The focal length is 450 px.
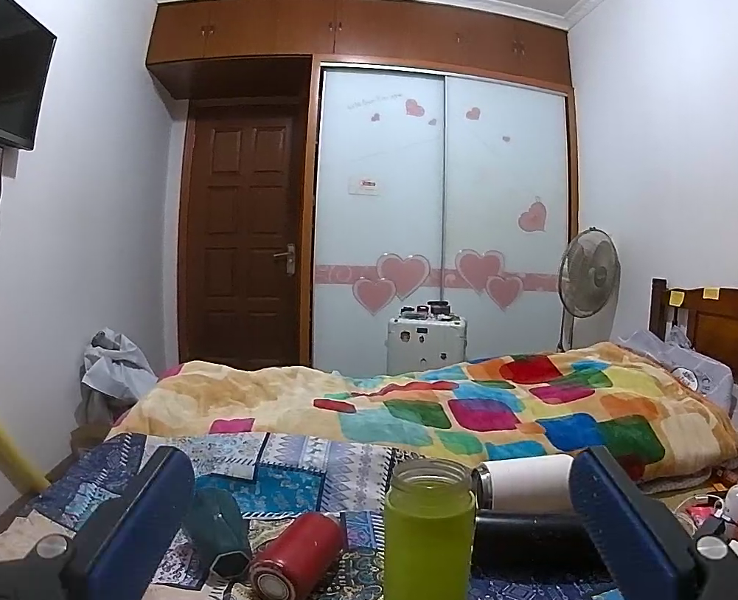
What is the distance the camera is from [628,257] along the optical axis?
194.0 centimetres

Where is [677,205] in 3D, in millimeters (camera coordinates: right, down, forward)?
(1288, -414, 1559)

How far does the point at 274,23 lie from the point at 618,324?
2.460 metres

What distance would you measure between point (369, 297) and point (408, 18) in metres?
1.630

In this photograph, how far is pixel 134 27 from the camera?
1.892m

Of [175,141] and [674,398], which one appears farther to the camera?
[175,141]

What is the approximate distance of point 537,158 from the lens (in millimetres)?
2402

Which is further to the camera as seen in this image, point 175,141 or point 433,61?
point 175,141

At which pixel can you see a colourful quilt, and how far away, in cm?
(501,407), 106.2 cm

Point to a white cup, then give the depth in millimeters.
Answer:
(523, 482), 490 millimeters

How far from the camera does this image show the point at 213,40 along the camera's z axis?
2177mm

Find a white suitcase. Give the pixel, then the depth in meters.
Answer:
[427,344], 2.039 meters

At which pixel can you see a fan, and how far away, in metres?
(587,274), 1.925 metres

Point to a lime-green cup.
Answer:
(429, 573)

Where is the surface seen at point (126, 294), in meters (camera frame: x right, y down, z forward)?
(-1.328, -0.044, 2.234)

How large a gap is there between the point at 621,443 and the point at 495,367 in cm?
52.8

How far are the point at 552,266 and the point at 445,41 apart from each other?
1.444m

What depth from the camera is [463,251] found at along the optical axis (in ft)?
7.909

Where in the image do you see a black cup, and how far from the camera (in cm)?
(534, 539), 39.2 cm

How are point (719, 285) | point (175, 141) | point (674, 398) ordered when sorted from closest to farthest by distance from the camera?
point (674, 398) < point (719, 285) < point (175, 141)

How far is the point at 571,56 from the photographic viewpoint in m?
2.322

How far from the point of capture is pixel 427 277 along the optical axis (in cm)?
240.9

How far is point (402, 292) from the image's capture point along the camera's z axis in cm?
240.7
